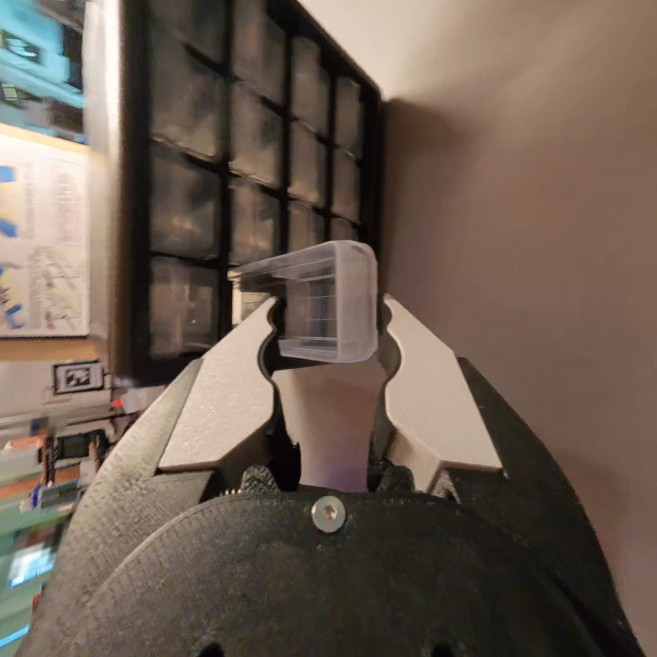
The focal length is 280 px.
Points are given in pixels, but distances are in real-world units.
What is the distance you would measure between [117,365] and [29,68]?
629.0cm

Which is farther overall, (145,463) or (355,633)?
(145,463)

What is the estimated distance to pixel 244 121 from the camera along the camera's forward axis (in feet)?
0.596

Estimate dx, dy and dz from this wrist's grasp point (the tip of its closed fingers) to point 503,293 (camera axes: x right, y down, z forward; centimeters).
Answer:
(13.0, -1.0, 5.2)

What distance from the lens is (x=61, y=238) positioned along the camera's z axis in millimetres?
426

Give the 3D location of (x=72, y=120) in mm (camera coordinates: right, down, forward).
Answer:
(-2595, -2109, 2796)

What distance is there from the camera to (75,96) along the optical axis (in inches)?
137.38

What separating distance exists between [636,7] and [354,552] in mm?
300

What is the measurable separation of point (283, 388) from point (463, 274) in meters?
0.281

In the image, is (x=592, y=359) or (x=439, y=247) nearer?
(x=592, y=359)

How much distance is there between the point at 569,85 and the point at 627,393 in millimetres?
196

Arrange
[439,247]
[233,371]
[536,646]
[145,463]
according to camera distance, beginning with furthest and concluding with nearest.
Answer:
[439,247] → [233,371] → [145,463] → [536,646]

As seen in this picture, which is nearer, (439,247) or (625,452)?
(625,452)

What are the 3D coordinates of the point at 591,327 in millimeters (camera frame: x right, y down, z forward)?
(163, -1, 171)

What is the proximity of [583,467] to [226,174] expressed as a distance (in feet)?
0.956

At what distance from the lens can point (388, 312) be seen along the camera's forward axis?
0.117 metres

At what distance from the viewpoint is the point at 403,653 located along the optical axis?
0.120 ft

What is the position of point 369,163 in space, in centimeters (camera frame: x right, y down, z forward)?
(4.0, -16.0, 26.7)

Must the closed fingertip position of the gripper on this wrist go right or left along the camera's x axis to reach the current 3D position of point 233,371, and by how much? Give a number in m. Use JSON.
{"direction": "left", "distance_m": 0.030}

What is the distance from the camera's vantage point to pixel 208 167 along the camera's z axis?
0.167 m

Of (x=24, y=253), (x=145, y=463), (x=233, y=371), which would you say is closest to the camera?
(x=145, y=463)

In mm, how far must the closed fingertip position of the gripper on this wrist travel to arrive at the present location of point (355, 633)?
128

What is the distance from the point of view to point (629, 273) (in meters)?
0.160

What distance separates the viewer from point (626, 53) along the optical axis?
16.0 centimetres

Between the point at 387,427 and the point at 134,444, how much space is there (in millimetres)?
62

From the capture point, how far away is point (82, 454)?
430.7 cm

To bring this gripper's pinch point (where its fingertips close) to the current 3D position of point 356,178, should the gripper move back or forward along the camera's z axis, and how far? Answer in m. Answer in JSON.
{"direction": "forward", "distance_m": 0.111}
